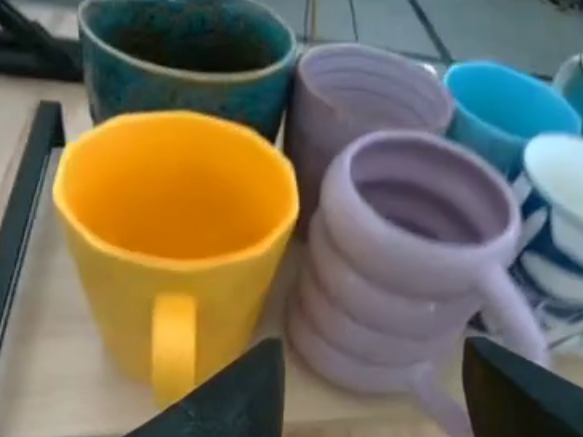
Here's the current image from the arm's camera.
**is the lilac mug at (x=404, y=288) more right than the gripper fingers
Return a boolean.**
True

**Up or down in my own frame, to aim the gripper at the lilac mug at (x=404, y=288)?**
Down.

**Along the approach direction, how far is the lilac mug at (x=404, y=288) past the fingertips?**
91 mm.

